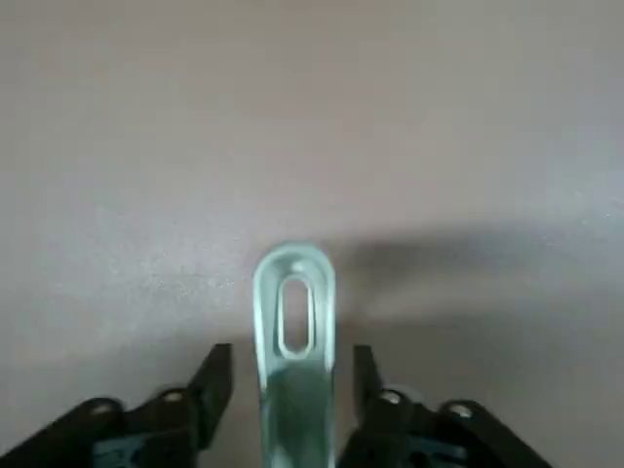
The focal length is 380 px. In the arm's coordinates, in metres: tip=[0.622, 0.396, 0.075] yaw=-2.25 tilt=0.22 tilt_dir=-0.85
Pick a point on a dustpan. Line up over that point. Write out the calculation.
Dustpan: at (297, 374)
Where the gripper would land: (293, 362)
Gap right in the picture ≈ 0.002 m
Gap up in the picture ≈ -0.005 m
Picture right, in the arm's axes = (cos(yaw), sin(yaw)) = (cos(-2.25), sin(-2.25)) = (-0.628, -0.778)
Picture up, in the arm's axes = (-sin(yaw), cos(yaw)) = (0.778, -0.628)
Move = gap right × picture right + gap up × picture up = 0.002 × (-0.628, -0.778) + (-0.005) × (0.778, -0.628) = (-0.005, 0.002) m
Goal = tip + move = (0.622, 0.396) + (-0.005, 0.002) = (0.617, 0.398) m
Length of the move = √((-0.005)² + 0.002²) = 0.005 m
Lined up already (within 0.02 m)? 0.005 < 0.02, so yes
